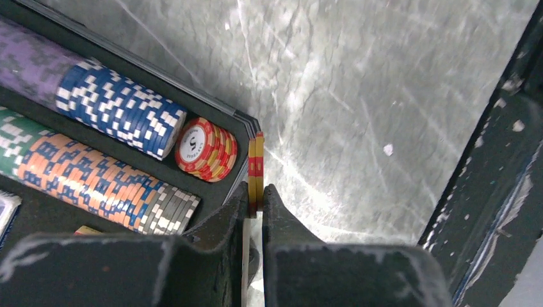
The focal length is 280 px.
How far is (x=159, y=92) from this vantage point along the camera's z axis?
0.18m

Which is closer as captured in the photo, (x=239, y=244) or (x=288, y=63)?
(x=239, y=244)

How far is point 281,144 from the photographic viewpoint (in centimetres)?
24.8

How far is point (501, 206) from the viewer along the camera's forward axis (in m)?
0.28

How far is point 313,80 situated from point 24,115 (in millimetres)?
210

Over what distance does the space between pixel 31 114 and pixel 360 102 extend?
24.7 centimetres

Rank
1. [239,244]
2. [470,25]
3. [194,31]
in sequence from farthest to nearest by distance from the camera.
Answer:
[470,25] > [194,31] > [239,244]

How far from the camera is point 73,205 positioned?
0.580 feet

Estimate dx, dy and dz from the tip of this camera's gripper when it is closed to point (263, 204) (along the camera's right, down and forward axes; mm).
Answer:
(3, 4, -32)

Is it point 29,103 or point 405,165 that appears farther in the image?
point 405,165

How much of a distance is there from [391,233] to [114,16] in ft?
1.03

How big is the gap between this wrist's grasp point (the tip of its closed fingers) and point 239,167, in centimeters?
4.9

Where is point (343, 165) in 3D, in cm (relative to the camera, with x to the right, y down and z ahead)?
(6.7, 0.9, 25.6)

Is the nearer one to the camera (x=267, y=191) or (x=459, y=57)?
(x=267, y=191)

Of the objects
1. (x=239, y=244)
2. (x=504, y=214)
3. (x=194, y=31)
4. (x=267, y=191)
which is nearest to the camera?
(x=239, y=244)

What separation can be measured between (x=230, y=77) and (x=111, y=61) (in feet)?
0.30

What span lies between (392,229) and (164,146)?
0.23 meters

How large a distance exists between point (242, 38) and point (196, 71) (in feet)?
0.15

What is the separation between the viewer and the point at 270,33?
0.763ft

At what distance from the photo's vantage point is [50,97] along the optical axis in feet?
0.53

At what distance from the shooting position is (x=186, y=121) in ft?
0.67

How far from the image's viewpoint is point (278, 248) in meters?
0.03

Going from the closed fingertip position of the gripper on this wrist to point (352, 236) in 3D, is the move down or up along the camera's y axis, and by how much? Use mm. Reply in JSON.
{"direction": "down", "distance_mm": 62}

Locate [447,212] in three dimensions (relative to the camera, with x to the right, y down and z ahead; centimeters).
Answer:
(17.7, 5.8, 27.4)

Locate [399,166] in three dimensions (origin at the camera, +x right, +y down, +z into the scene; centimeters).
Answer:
(12.2, 1.1, 26.2)

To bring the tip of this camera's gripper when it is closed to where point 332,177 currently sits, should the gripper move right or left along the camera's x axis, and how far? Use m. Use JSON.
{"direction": "right", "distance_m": 0.063}

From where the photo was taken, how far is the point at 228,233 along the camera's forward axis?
0.08m
